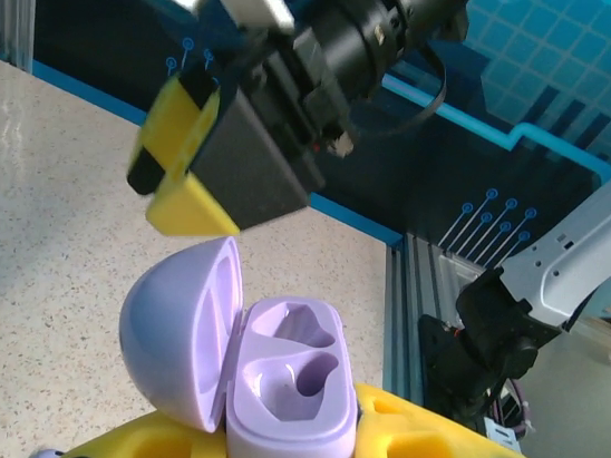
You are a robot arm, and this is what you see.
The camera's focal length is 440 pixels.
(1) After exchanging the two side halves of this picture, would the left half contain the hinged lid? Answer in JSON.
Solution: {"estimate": "no"}
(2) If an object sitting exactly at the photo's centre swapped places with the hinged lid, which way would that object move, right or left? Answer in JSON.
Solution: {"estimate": "left"}
